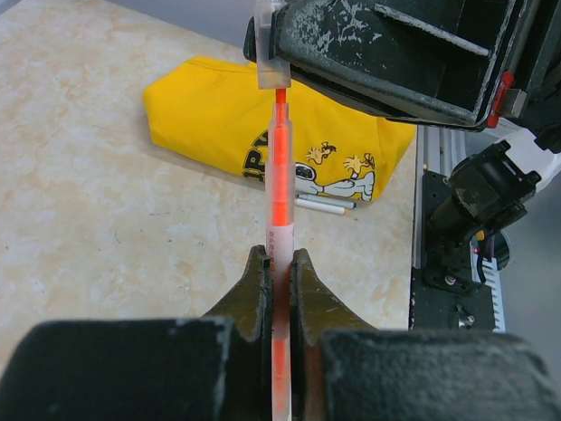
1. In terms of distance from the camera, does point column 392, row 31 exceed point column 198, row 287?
No.
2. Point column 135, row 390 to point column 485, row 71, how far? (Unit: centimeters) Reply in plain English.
Around 13.7 centimeters, point to point.
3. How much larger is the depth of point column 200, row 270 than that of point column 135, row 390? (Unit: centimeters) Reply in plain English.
Around 37.5 centimeters deeper.
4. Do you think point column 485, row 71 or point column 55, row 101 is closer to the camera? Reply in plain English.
Point column 485, row 71 is the nearer one.
